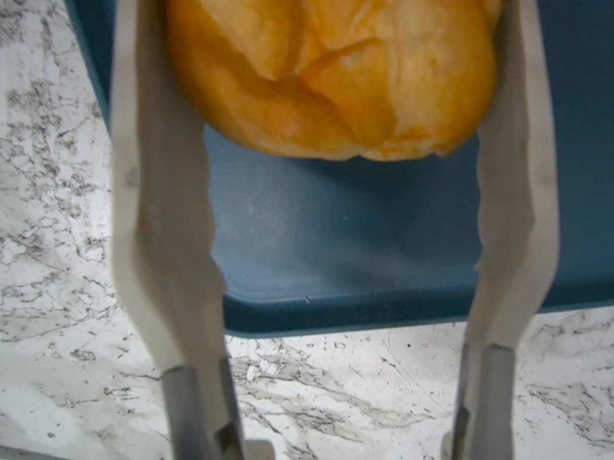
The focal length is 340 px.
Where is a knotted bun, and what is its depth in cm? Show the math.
Location: (335, 60)
Opposite edges: (172, 63), (496, 63)
Size in pixels = 496 − 172 = 324 px
Physical size ≈ 7.3 cm
Distance from the camera = focal length × physical size / size in pixels = 340 × 7.3 / 324 = 7.7 cm
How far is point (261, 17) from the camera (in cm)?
7.0
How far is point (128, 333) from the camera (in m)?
0.158
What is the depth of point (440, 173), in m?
0.129
